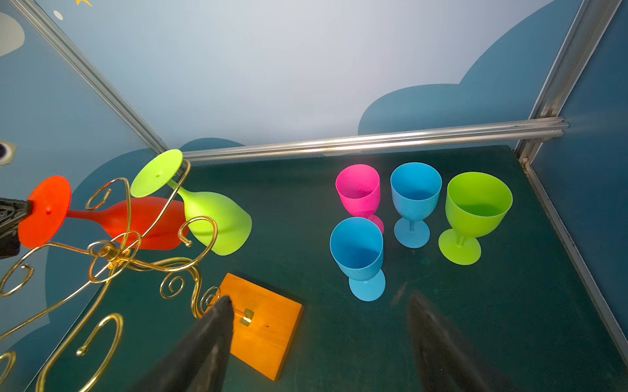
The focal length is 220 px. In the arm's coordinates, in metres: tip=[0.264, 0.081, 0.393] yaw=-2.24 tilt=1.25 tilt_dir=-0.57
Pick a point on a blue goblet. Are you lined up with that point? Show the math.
Blue goblet: at (415, 178)
Where the gripper would land if it went straight down: (376, 380)
Offset right in the image ≈ 0.135 m
Offset up in the image ≈ 0.270 m
Image right, in the arm's axes = (cos(yaw), sin(yaw)) = (cos(-2.24), sin(-2.24)) = (-0.620, -0.784)
Image up, in the arm's axes = (-sin(yaw), cos(yaw)) = (0.784, -0.620)
Move = offset right · image right + offset up · image up = 0.135 · (-0.620, -0.784) + 0.270 · (0.784, -0.620) = (0.128, -0.273) m
Goal = tip + move = (0.264, 0.081) + (0.128, -0.273) = (0.392, -0.192) m
Length of the move = √(0.128² + (-0.273)²) = 0.302 m
Lined up (within 0.02 m)? 0.302 ≥ 0.02, so no
